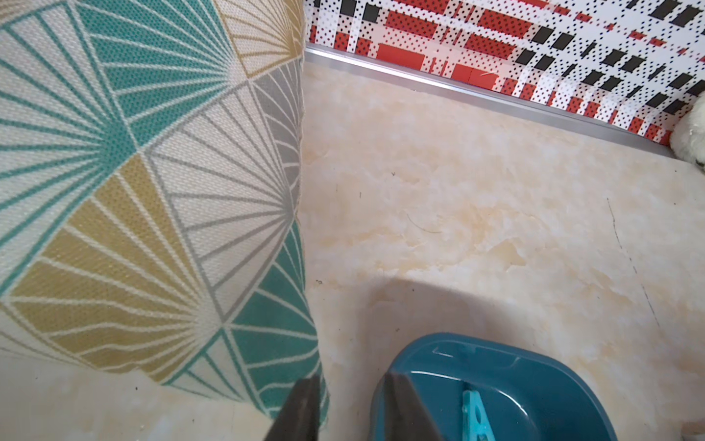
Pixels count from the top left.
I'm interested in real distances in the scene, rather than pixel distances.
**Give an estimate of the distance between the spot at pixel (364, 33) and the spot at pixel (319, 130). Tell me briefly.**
Around 17.7 cm.

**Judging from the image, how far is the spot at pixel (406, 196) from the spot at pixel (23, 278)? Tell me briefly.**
Best guess: 29.8 cm.

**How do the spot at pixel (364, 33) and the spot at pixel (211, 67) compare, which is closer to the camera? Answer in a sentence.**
I'd say the spot at pixel (211, 67).

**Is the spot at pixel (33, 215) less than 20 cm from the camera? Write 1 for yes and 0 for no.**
1

